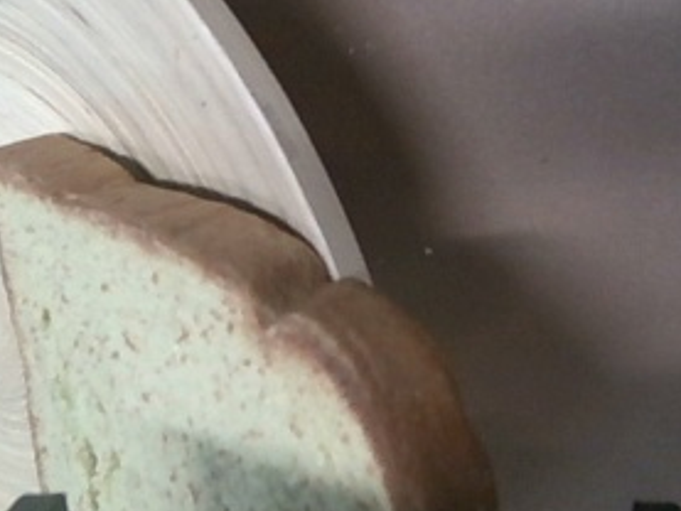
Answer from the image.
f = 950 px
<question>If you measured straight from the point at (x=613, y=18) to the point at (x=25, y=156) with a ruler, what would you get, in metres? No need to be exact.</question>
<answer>Somewhere around 0.13 metres.</answer>
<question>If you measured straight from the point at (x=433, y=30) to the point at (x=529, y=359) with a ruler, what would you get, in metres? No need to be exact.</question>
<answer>Somewhere around 0.07 metres.</answer>
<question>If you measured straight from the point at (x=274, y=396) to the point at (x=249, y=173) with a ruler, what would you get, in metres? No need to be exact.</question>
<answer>Somewhere around 0.05 metres.</answer>
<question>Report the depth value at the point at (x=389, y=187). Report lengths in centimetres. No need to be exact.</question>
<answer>21 centimetres or so.</answer>
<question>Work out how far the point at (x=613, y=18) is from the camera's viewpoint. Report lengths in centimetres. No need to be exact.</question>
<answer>It's about 17 centimetres away.</answer>
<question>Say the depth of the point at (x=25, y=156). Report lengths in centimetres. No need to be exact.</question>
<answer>It's about 22 centimetres away.</answer>
